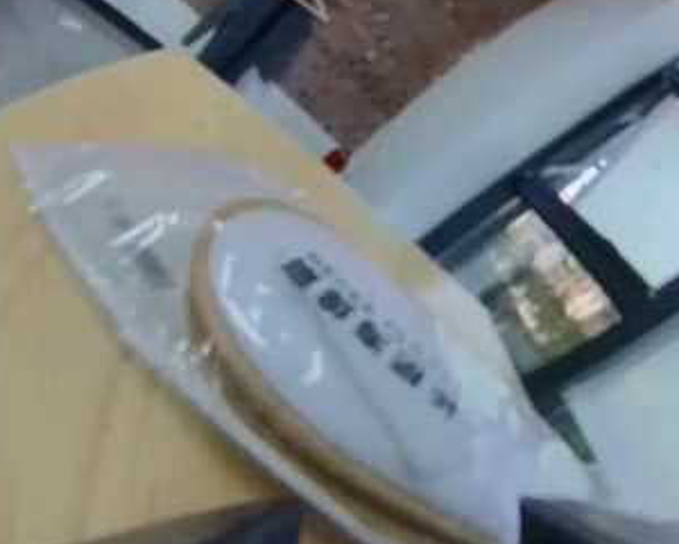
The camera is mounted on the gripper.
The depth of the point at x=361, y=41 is 2.052 m.
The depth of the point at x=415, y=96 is 2.240 m.
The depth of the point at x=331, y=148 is 2.458 m.
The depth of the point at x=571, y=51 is 1.125 m.
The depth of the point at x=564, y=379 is 0.702 m.
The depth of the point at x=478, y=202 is 1.442 m.
